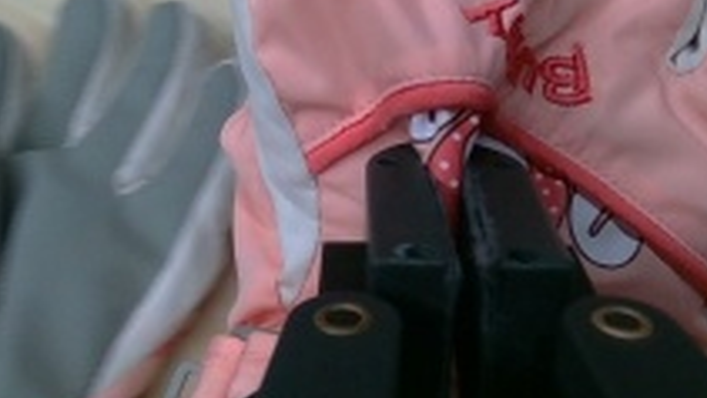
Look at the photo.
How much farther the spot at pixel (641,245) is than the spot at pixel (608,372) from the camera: 4.3 centimeters.
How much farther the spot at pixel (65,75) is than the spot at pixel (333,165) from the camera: 13.5 centimeters.
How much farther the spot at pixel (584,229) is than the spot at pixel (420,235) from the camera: 2.7 centimeters.
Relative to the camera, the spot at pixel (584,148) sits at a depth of 10.9 centimeters.
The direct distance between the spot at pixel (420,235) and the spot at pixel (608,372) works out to 2.5 centimeters.
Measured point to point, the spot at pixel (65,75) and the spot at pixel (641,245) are 20.4 centimeters apart.
